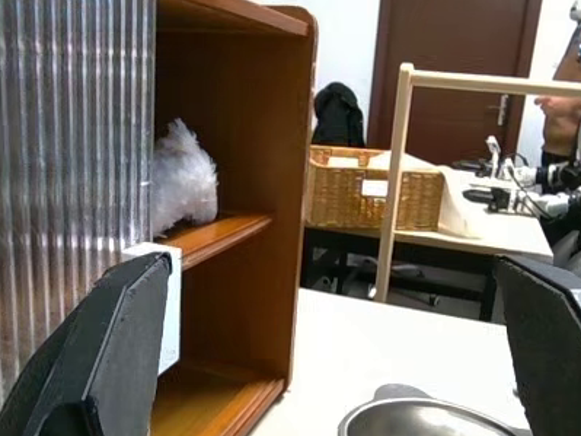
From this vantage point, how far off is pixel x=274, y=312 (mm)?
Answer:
519
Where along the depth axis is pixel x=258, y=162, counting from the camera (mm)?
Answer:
493
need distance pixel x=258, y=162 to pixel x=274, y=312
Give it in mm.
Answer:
136
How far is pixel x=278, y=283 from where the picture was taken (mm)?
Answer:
511
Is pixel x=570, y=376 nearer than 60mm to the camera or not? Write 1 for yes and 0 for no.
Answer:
0
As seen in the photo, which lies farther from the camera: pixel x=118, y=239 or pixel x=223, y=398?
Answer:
pixel x=223, y=398
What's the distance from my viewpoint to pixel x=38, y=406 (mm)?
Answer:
67
